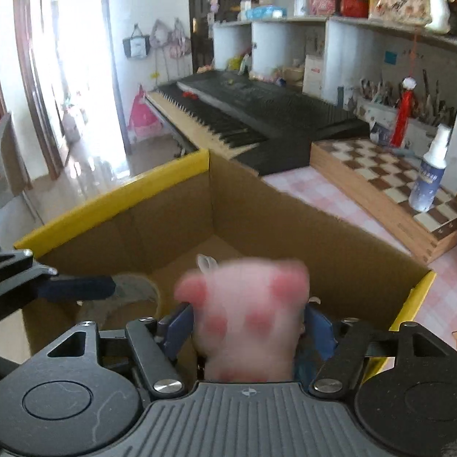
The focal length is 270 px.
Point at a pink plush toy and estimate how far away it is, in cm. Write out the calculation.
Pixel: (249, 303)
Opposite edges: (194, 320), (303, 320)
Size in pixels = 303 - 194 = 109 px
Real size ≈ 5.0 cm
Distance = focal length * real size / size in pixels = 270 * 5.0 / 109 = 12.4 cm
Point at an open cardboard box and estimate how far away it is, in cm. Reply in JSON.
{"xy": [111, 197], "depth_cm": 21.0}
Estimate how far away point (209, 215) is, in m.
0.311
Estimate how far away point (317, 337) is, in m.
0.106
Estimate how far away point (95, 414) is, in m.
0.040
